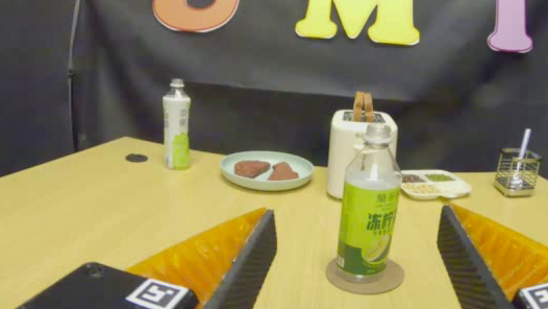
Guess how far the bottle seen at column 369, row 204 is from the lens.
33.5 cm
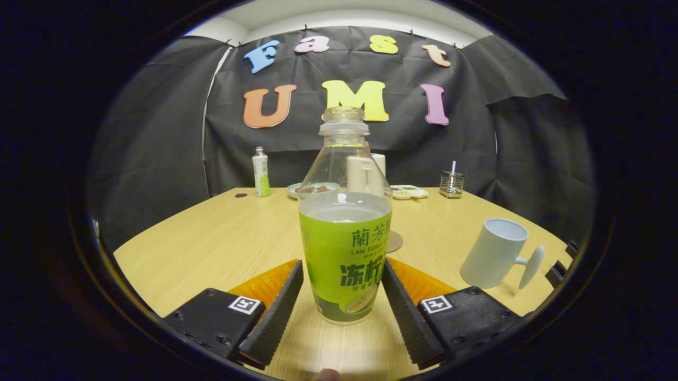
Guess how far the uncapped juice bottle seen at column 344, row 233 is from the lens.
9.2 cm
